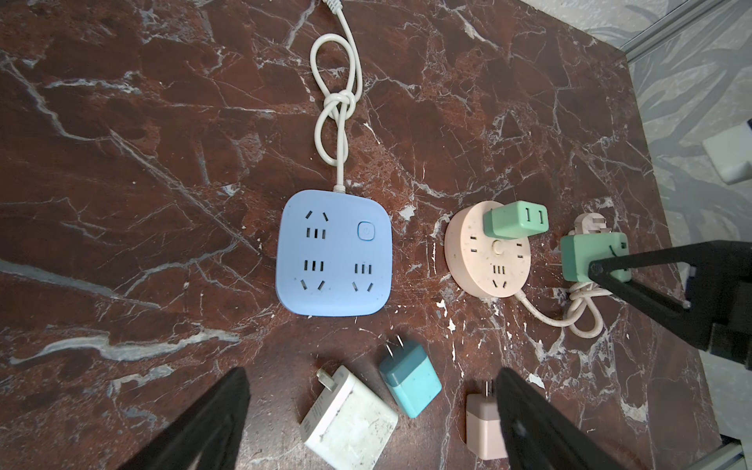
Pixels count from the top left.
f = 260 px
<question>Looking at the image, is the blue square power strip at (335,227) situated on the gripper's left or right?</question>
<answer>For the blue square power strip at (335,227), it's left.</answer>
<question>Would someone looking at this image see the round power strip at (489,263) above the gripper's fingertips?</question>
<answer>Yes.</answer>
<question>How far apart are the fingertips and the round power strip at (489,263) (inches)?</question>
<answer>approx 8.9 in</answer>
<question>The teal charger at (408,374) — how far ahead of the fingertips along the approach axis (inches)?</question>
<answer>About 3.6 in along the axis.</answer>
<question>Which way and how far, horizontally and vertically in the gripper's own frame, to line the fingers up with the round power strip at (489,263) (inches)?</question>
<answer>In the gripper frame, pointing the fingers straight at the round power strip at (489,263) calls for a shift of 5.0 in right and 2.6 in down.</answer>
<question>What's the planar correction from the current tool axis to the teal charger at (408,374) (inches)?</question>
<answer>Aligning the claw with the teal charger at (408,374) in the gripper frame takes 1.3 in right and 4.6 in down.</answer>
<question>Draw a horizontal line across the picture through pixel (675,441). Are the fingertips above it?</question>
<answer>Yes.</answer>
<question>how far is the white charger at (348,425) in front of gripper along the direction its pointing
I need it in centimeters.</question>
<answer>Around 5.7 cm to go.</answer>
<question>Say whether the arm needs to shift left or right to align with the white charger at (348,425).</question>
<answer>Confirmed: left.</answer>
